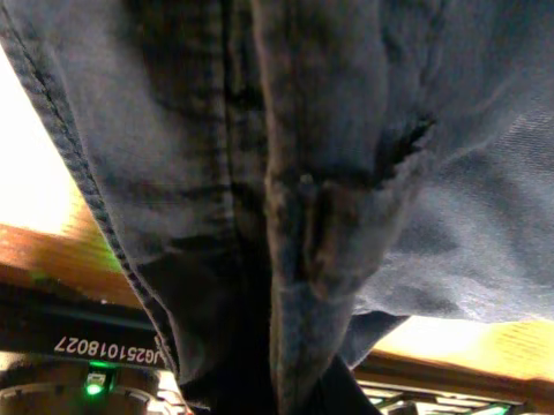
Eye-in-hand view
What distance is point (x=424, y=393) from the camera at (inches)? 11.6 inches
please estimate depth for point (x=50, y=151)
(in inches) 4.4 inches
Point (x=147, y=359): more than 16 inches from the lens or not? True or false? false
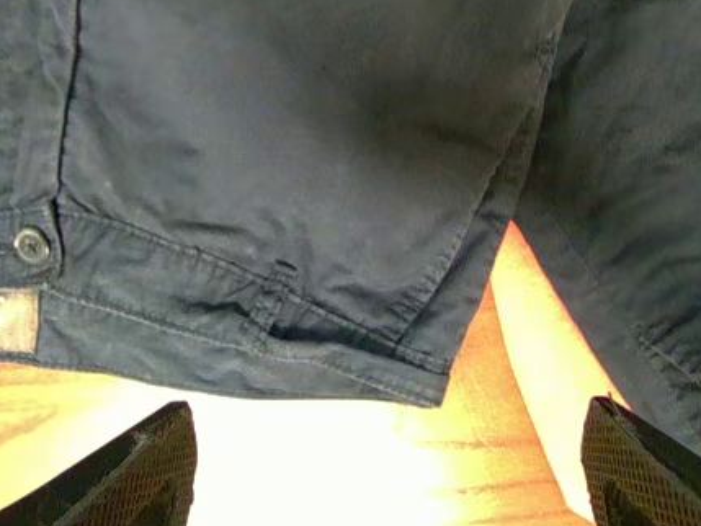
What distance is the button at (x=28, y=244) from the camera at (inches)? 10.0 inches
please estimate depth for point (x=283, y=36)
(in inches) 9.8 inches
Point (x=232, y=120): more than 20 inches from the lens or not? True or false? false
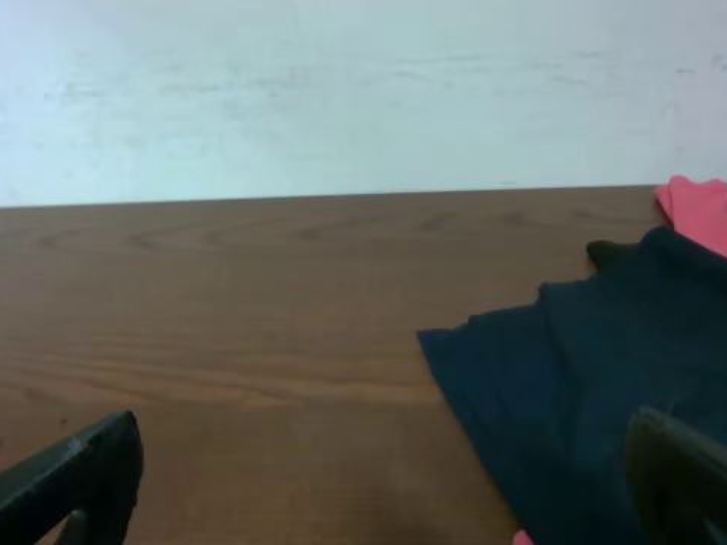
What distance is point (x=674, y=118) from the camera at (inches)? 20.9 inches
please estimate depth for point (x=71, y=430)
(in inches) 13.1 inches
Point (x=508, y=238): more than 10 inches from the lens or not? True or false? true
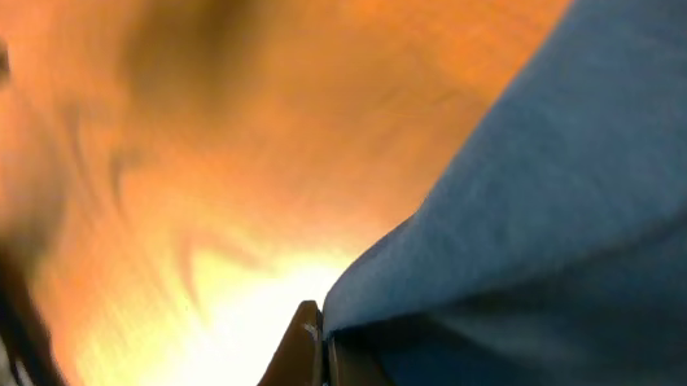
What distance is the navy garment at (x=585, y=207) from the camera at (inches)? 9.7 inches
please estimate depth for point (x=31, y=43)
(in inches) 17.5 inches
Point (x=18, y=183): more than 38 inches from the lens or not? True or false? false
